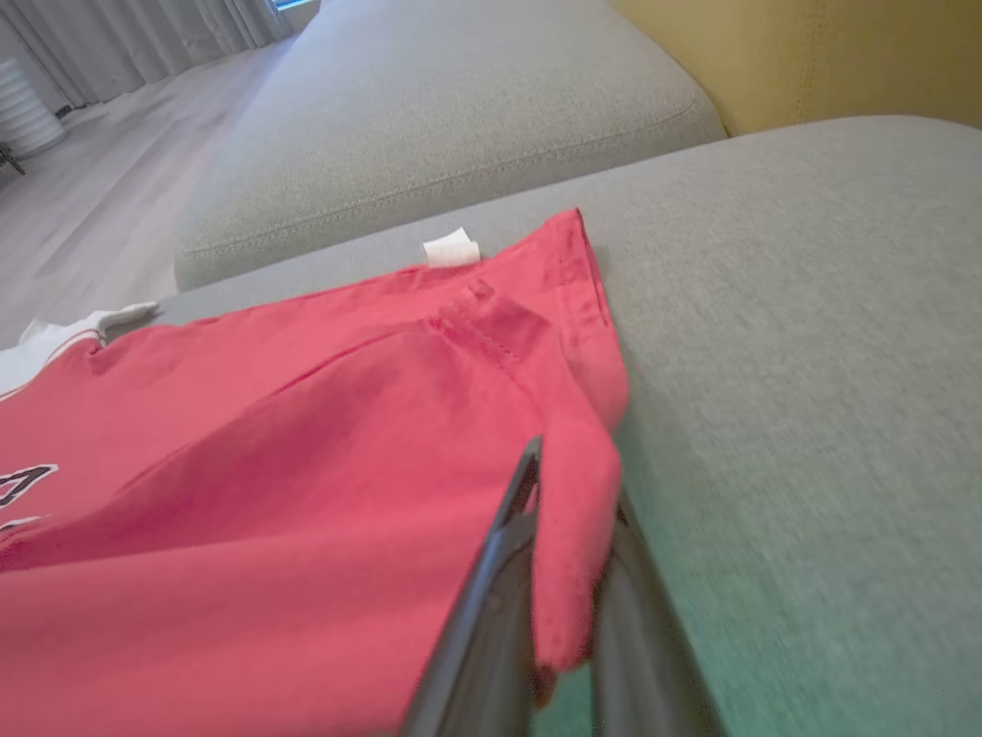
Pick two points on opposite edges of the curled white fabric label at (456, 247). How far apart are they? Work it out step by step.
Real size ≈ 2.8 cm
Edge pixels: (427, 256), (476, 242)
Size in pixels = √((476 - 427)² + (256 - 242)²) = 51 px
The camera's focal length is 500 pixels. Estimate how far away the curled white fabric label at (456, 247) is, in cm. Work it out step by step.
Distance = focal length × real size / size in pixels = 500 × 2.8 / 51 = 27.5 cm
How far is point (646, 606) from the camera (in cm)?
6.4
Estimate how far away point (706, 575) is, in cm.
13.9
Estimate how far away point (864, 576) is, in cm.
13.2
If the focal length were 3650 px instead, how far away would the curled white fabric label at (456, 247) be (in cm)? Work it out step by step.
Distance = focal length × real size / size in pixels = 3650 × 2.8 / 51 = 200.4 cm
